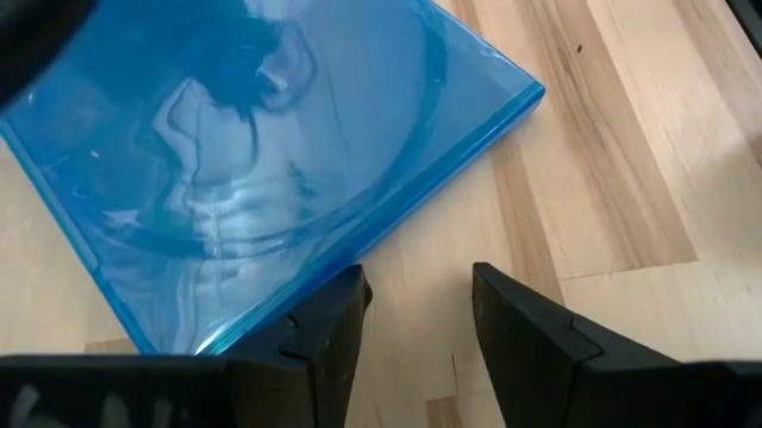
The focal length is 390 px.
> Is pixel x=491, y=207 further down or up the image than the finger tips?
Up.
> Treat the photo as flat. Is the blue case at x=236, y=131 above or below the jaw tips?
Above.
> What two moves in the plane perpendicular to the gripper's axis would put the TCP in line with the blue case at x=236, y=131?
Left: 60mm, then up: 39mm.
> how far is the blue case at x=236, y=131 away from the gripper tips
80mm.
